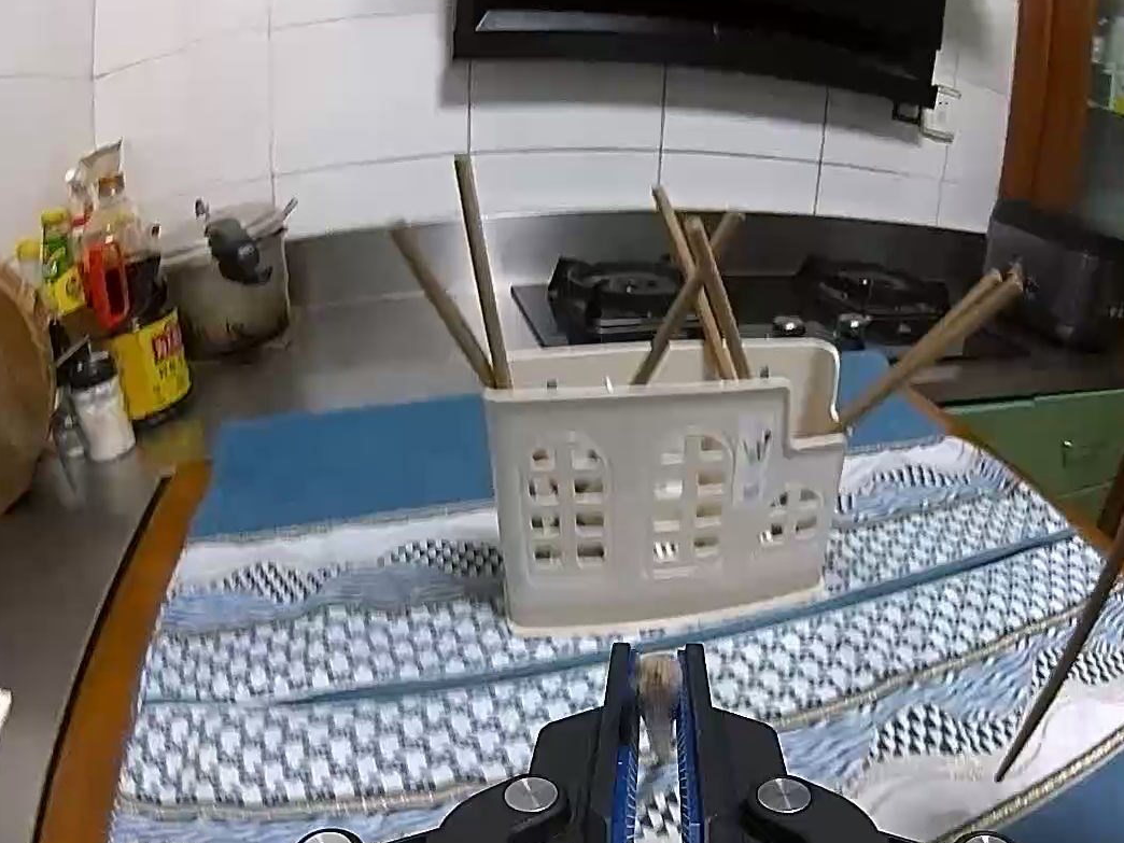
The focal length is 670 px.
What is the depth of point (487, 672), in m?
0.338
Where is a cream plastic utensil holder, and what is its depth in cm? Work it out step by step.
Pixel: (679, 496)
Edge pixels: (495, 497), (840, 464)
Size in pixels = sqrt((840 - 495)**2 + (497 - 464)**2) = 347 px
True size ~ 18.5 cm
Distance from the camera = focal length * true size / size in pixels = 670 * 18.5 / 347 = 35.7 cm
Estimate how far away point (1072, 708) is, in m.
0.326
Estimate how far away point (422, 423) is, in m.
0.551
